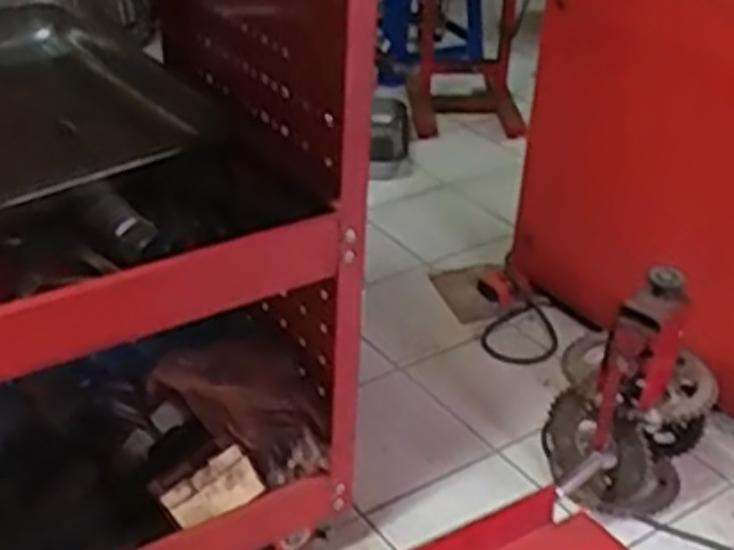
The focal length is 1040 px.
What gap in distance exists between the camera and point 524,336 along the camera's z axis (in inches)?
57.90

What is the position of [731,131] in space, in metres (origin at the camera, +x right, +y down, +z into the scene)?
(0.453, -0.179, 1.284)

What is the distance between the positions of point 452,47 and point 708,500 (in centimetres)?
131.1

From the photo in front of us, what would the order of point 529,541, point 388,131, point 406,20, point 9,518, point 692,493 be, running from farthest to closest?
point 406,20, point 388,131, point 692,493, point 9,518, point 529,541

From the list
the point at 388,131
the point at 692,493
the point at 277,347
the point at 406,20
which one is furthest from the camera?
the point at 406,20

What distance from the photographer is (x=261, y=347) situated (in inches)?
43.31

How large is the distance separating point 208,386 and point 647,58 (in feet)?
2.359

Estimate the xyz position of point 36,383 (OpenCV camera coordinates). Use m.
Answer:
(-0.329, 0.108, 1.048)

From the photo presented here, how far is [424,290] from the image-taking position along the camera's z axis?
5.085 feet

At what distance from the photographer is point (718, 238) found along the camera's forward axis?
4.288 feet

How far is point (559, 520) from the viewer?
729 millimetres

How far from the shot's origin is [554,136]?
1.451m

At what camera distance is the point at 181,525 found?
3.251 ft

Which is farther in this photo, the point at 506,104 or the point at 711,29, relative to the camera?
the point at 506,104

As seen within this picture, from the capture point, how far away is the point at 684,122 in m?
1.328

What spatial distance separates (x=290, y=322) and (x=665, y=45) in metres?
0.618

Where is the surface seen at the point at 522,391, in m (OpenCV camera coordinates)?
(0.206, 0.155, 1.374)

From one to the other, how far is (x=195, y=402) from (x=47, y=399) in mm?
151

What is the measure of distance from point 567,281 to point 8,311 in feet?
3.034

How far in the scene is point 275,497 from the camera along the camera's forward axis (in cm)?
103.3

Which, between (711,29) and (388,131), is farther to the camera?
(388,131)

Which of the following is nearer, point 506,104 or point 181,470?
point 181,470

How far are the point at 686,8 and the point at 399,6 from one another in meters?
1.038
